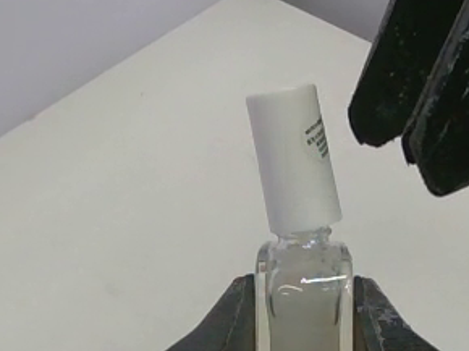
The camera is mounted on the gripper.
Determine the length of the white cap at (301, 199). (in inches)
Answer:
1.1 inches
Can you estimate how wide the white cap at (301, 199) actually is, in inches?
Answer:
0.6 inches
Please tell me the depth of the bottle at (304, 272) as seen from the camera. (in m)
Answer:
0.128 meters
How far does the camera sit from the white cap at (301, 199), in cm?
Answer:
13.2 centimeters
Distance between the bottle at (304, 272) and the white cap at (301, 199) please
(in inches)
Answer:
0.6 inches
